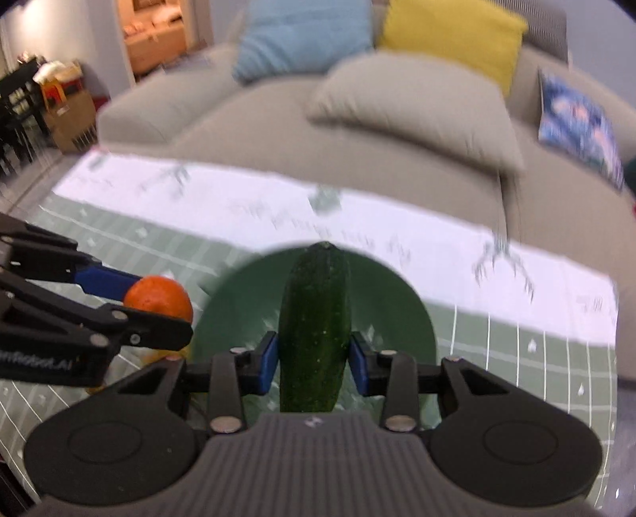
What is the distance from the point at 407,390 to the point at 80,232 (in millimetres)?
577

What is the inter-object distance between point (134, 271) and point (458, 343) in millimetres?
432

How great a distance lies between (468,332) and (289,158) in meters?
0.410

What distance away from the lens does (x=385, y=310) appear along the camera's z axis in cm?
28.4

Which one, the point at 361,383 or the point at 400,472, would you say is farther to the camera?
the point at 361,383

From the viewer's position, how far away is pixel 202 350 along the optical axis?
0.767ft

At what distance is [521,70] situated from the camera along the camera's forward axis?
0.627m

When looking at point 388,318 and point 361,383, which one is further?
point 388,318

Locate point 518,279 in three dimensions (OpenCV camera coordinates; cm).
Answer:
(29.5, 1.6, 35.7)

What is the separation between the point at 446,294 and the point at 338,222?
0.177 m

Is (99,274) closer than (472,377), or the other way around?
(472,377)

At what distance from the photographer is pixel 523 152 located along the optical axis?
55.6 centimetres

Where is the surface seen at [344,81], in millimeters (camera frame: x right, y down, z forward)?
(65, -398, 545)

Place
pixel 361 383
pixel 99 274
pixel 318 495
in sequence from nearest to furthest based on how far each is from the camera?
1. pixel 318 495
2. pixel 361 383
3. pixel 99 274

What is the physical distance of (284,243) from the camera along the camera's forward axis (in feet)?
1.292

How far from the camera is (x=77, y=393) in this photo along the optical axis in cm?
26.0

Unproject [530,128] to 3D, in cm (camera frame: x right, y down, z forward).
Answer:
(66.0, -42.8, 65.4)

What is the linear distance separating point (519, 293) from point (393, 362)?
36.0 centimetres

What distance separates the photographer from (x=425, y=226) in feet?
1.352

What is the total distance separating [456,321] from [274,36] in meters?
0.929

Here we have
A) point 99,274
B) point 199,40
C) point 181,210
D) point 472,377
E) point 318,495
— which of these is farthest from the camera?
point 199,40

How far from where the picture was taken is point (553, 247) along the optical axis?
1.304ft

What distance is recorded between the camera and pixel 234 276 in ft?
0.868
